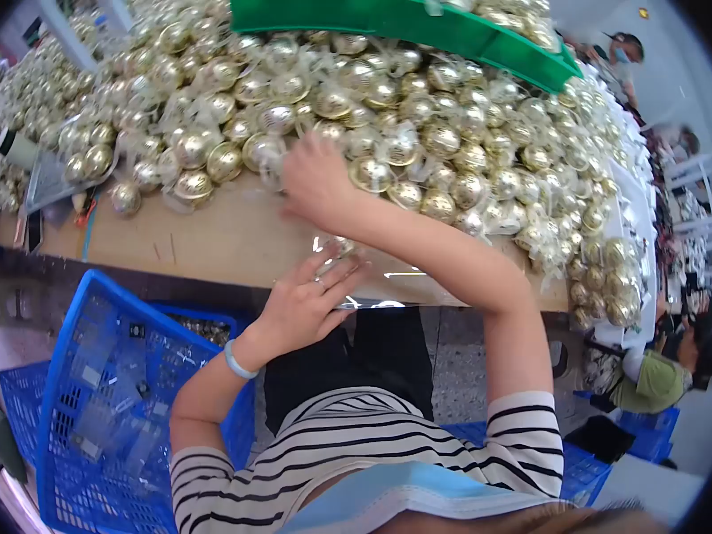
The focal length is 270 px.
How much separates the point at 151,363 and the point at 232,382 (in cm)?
64.1

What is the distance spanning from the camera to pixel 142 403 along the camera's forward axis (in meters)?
0.584

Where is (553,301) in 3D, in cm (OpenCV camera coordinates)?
(41.6, 7.0, 46.0)

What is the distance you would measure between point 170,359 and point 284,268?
0.738 metres

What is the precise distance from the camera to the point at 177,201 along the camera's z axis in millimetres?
354

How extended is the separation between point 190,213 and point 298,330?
0.819 feet

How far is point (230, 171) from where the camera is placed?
1.146ft

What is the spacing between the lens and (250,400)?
0.348m

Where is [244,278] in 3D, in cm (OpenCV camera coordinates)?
(-16.3, 1.6, 37.6)

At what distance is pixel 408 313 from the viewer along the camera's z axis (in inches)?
24.16

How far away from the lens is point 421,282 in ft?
1.352

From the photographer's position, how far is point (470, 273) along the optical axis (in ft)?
0.860

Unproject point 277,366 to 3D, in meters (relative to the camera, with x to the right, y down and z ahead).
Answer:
(-0.195, 0.249, 0.634)

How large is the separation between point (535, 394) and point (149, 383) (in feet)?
3.231

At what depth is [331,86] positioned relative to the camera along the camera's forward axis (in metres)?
0.315

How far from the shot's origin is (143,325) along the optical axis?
645 millimetres
